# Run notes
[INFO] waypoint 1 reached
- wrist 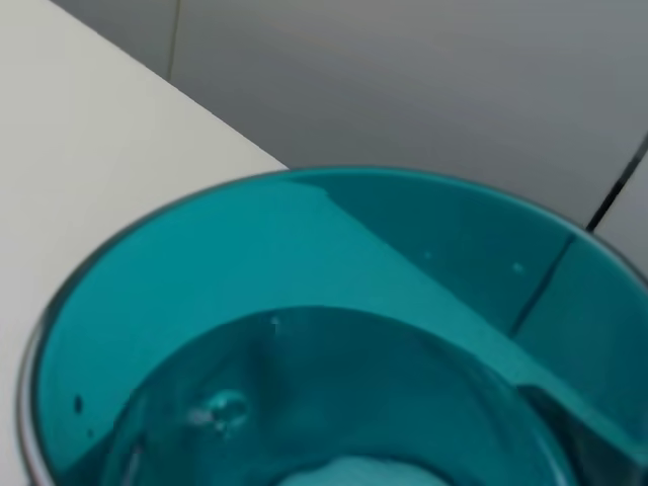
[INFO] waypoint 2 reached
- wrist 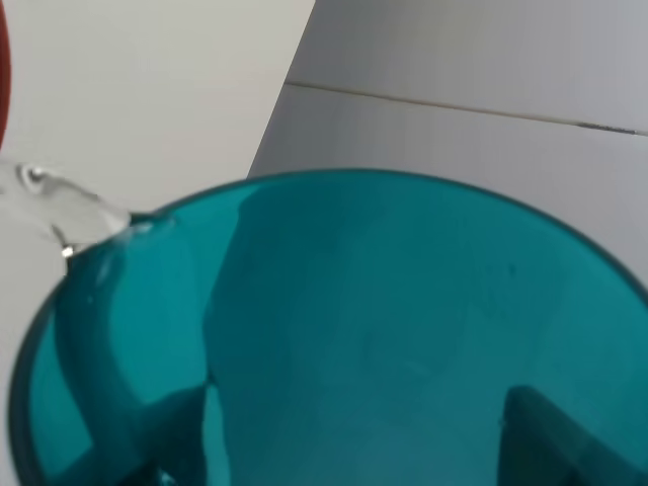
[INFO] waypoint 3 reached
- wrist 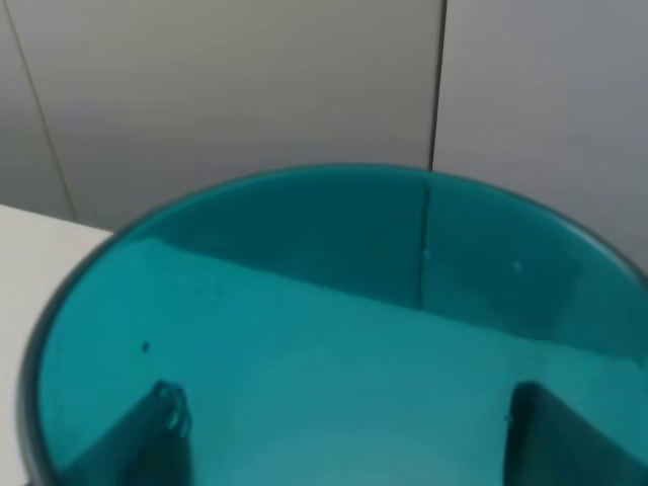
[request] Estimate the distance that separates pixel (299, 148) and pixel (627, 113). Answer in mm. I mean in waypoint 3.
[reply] 243 mm
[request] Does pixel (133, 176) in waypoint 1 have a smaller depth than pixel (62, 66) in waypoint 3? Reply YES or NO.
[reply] YES
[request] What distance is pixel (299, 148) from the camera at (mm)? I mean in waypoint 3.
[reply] 512 mm
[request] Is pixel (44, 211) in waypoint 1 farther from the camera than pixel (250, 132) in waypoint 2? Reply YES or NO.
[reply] NO
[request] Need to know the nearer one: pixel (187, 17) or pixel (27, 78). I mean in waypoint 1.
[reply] pixel (27, 78)
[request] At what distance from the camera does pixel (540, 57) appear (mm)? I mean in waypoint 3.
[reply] 404 mm
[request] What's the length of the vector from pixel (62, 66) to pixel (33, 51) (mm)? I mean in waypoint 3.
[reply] 25 mm
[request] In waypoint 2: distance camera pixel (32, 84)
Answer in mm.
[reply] 219 mm
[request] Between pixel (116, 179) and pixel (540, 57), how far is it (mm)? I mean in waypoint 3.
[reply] 383 mm
